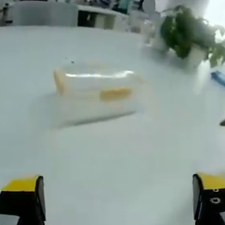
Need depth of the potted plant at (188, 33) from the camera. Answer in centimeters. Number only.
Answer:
66.0
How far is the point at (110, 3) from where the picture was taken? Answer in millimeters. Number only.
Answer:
4350
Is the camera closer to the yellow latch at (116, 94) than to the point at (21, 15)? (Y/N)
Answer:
Y
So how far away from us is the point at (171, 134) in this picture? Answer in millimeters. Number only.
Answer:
345
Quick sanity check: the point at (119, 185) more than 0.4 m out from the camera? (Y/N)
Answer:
N
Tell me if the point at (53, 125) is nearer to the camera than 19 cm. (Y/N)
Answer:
N
